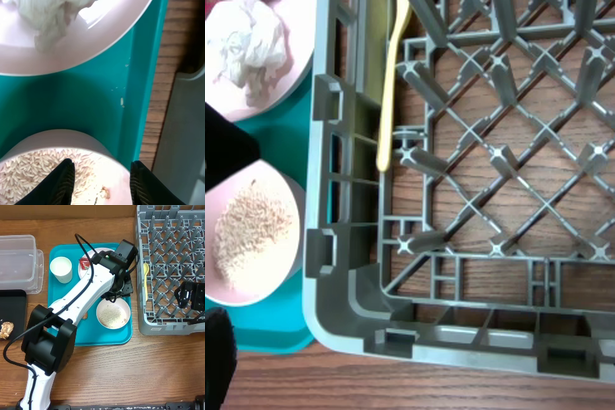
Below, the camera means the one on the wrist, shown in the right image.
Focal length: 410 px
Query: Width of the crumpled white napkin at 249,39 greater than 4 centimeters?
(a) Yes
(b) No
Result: (a) Yes
